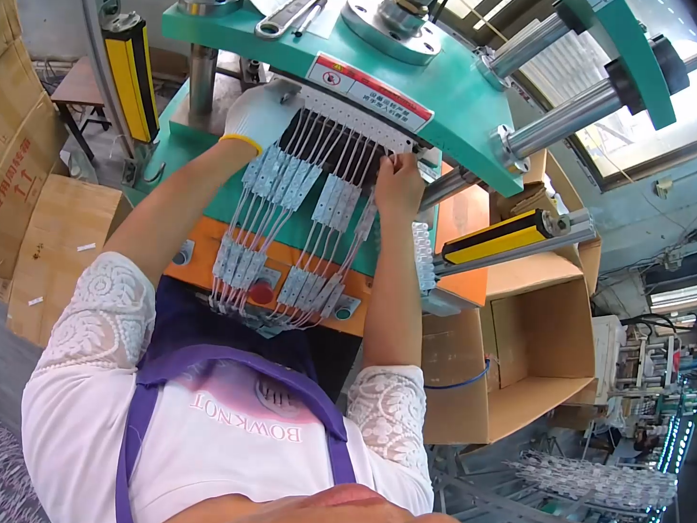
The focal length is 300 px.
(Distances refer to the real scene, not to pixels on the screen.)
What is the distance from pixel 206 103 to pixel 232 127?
98mm

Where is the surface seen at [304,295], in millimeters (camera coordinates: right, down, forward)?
(-74, 58, 496)

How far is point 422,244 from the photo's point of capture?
49.6 cm

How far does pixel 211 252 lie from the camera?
1.421 ft

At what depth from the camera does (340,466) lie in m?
0.22

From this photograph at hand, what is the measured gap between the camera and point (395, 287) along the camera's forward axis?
0.41 m

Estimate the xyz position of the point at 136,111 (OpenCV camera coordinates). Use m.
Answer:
(-0.235, -0.176, 0.238)

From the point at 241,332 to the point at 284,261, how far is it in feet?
0.79

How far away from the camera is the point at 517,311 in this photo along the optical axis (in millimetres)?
1188

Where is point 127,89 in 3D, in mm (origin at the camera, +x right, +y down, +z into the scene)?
(-223, -184, 202)

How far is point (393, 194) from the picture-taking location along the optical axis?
16.88 inches

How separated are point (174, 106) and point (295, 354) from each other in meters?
0.55

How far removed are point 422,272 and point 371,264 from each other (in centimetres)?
9.0

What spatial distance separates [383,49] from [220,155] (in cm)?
25.2

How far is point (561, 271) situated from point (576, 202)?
22.65 inches

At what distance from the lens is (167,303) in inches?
19.85

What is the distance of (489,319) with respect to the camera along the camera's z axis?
1.17 meters

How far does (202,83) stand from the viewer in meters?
0.33
